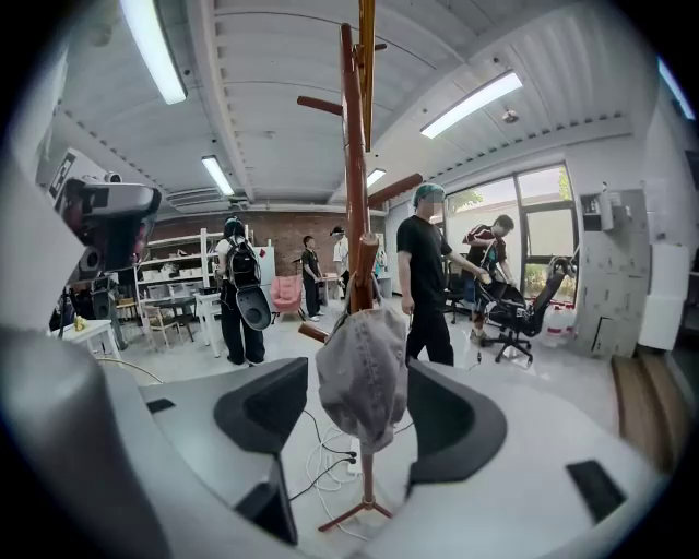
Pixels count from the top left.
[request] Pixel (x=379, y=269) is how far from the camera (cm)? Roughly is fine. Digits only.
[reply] 409
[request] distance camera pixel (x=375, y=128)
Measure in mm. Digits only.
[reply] 1720
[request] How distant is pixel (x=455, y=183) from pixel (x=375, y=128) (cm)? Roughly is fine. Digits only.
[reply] 203
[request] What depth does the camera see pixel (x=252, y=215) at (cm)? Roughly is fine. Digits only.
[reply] 355
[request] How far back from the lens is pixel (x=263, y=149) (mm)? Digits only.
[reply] 1907
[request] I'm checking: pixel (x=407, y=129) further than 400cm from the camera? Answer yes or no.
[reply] No.
